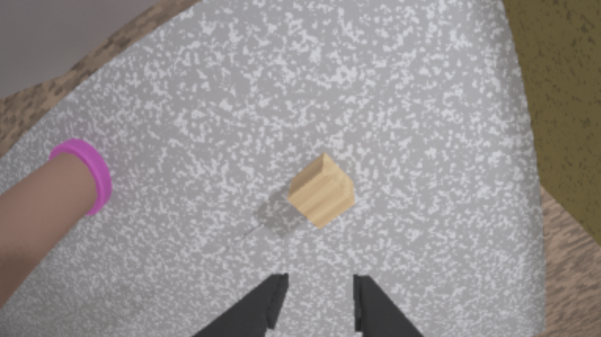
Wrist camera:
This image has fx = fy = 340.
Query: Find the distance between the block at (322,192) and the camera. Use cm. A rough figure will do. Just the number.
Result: 28
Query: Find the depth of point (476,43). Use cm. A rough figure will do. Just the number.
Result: 26
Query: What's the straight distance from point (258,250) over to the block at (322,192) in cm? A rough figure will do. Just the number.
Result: 13
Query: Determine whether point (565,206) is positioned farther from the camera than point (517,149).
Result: Yes
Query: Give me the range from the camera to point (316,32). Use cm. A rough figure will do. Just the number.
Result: 27
